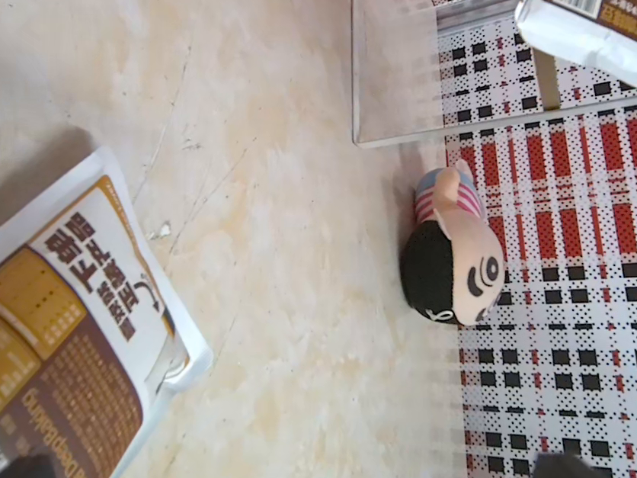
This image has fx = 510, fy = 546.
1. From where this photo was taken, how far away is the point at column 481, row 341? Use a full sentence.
From where the picture was taken, the point at column 481, row 341 is about 0.820 meters away.
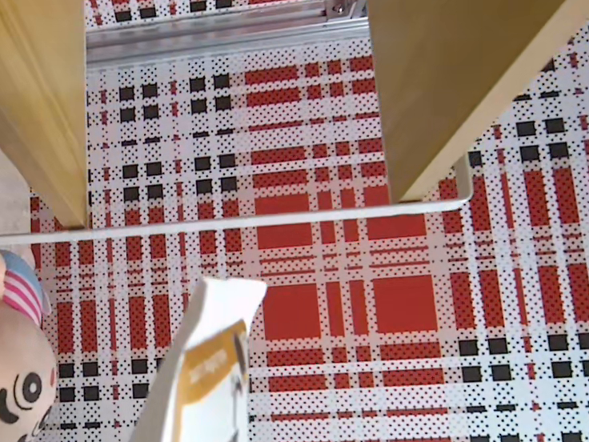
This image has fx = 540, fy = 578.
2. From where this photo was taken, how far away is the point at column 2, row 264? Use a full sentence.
From where the picture was taken, the point at column 2, row 264 is about 0.391 meters away.
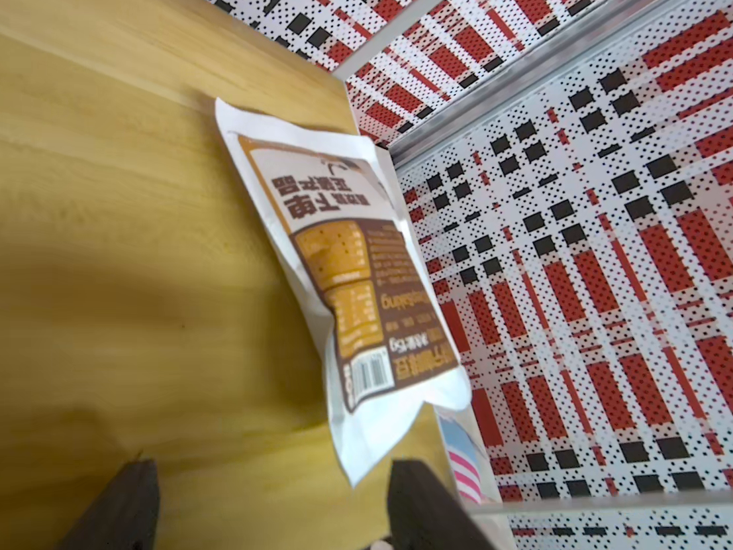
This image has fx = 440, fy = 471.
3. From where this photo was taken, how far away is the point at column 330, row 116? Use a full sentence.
From where the picture was taken, the point at column 330, row 116 is about 0.224 meters away.
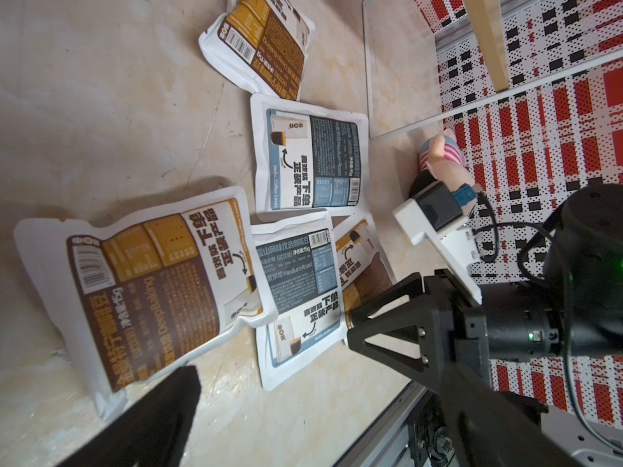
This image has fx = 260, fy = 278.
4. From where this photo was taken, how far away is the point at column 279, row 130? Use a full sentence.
From where the picture was taken, the point at column 279, row 130 is about 0.225 meters away.
